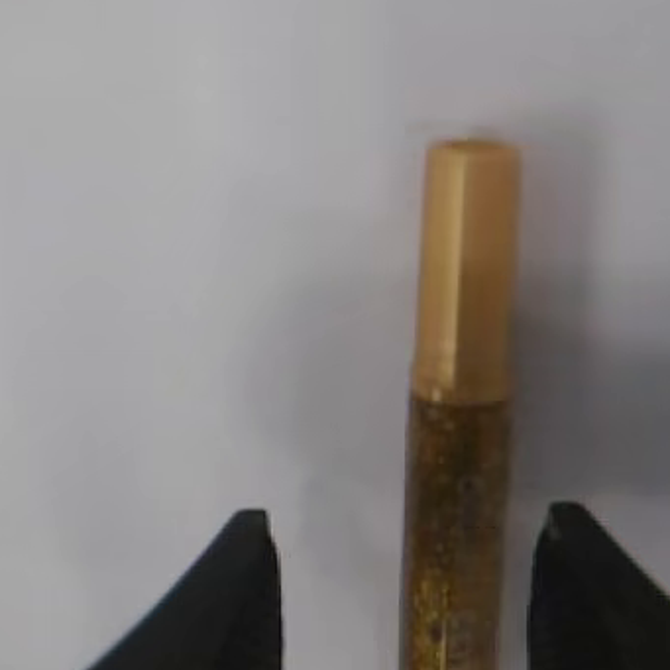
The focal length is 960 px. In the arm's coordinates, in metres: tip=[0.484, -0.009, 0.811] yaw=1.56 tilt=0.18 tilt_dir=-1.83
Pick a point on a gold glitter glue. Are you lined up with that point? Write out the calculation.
Gold glitter glue: pixel (454, 608)
Going straight down, the gripper lands at: (409, 499)
Gap right in the image ≈ 0.006 m
Gap up in the image ≈ -0.015 m
Image right, in the arm's axes = (cos(yaw), sin(yaw)) = (cos(1.56), sin(1.56)) = (0.011, 1.000)
Image up, in the arm's axes = (-sin(yaw), cos(yaw)) = (-1.000, 0.011)
Move = gap right × image right + gap up × image up = 0.006 × (0.011, 1.000) + (-0.015) × (-1.000, 0.011) = (0.015, 0.006) m
Goal = tip + move = (0.484, -0.009) + (0.015, 0.006) = (0.499, -0.003) m
Length of the move = √(0.015² + 0.006²) = 0.016 m
Lined up (within 0.02 m)? 0.016 < 0.02, so yes
